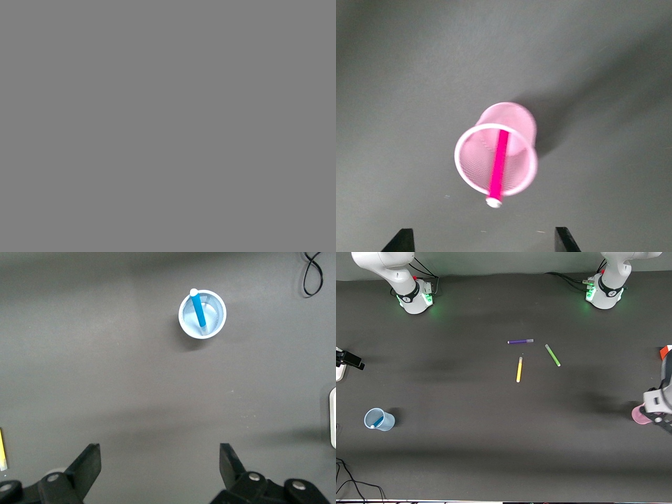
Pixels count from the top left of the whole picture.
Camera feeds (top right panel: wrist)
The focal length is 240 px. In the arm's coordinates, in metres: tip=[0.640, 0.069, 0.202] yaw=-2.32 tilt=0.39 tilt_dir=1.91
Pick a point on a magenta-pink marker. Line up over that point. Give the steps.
Magenta-pink marker: at (499, 166)
Going straight down, the gripper lands at: (519, 136)
Error right in the image ≈ -0.014 m
Error up in the image ≈ -0.005 m
Image right, in the arm's axes = (cos(yaw), sin(yaw)) = (cos(-2.32), sin(-2.32)) = (-0.681, -0.732)
Image up, in the arm's axes = (-sin(yaw), cos(yaw)) = (0.732, -0.681)
Move = error right · image right + error up · image up = -0.014 · (-0.681, -0.732) + (-0.005) · (0.732, -0.681) = (0.006, 0.014) m
Target = tip + move = (0.640, 0.069) + (0.006, 0.014) = (0.646, 0.083) m
Length of the move = √(0.006² + 0.014²) = 0.015 m
Lined up before moving (within 0.02 m)? 0.015 < 0.02, so yes
